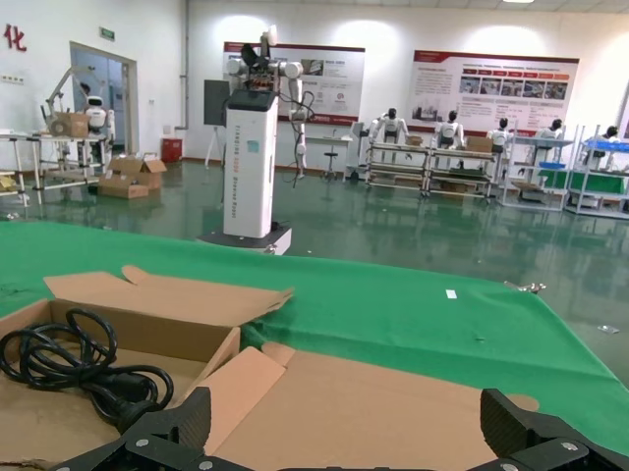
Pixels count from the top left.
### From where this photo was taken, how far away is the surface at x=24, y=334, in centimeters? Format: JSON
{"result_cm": 39.8}

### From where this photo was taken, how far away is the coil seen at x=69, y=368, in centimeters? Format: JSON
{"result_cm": 39.1}

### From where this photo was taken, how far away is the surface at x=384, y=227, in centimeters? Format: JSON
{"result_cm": 426.2}

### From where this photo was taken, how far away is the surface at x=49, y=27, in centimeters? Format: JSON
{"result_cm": 483.4}

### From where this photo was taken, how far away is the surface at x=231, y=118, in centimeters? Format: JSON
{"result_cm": 246.7}

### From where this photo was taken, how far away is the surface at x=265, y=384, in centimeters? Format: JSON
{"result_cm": 40.1}

